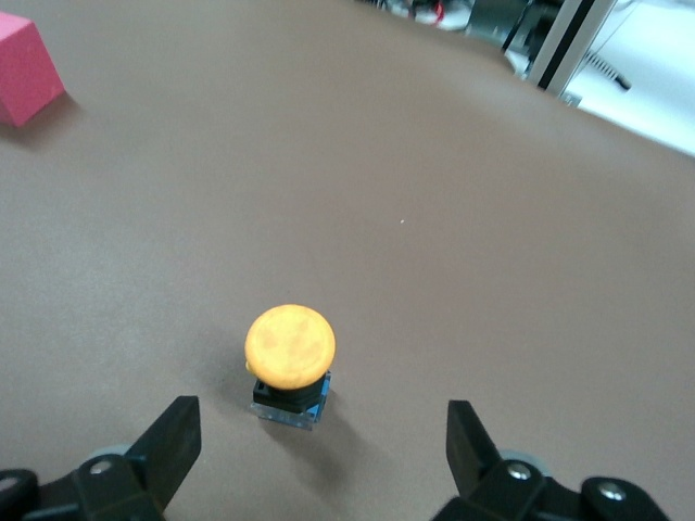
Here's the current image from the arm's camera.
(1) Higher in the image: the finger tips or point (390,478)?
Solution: The finger tips
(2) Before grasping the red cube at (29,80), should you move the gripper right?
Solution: Nope
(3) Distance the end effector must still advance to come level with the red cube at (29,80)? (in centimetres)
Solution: 18.4
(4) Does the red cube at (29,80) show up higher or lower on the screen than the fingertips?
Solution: Higher
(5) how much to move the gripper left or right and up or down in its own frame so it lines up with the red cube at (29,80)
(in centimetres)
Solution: left: 24.5 and up: 19.3
